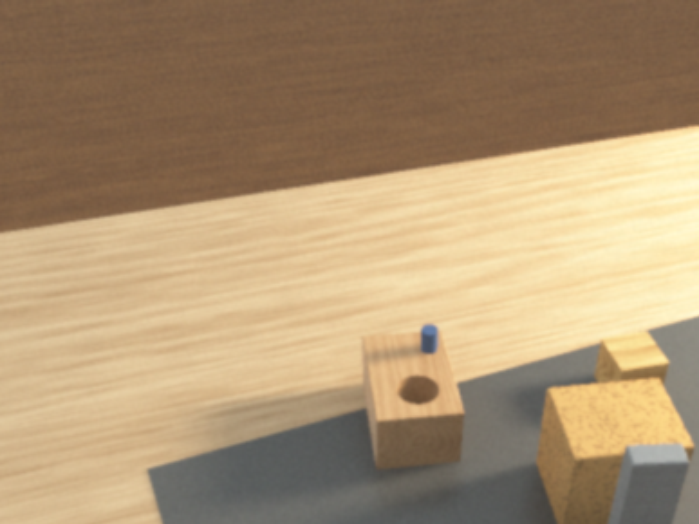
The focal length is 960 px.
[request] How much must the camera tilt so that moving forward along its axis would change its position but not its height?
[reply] 35°
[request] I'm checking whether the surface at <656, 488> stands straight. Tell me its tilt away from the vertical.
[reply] 0°
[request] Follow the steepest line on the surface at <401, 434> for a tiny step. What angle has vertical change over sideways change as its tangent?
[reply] 90°
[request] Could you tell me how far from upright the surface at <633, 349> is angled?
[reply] 90°
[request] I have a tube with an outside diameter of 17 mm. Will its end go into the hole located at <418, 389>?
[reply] yes
